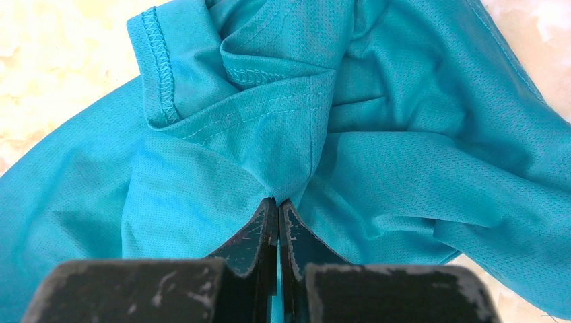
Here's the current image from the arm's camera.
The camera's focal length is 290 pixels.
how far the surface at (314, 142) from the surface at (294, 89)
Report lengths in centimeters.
approx. 3 cm
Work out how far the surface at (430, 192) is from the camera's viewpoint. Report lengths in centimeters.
approx. 13 cm
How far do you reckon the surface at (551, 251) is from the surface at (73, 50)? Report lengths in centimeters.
approx. 29 cm
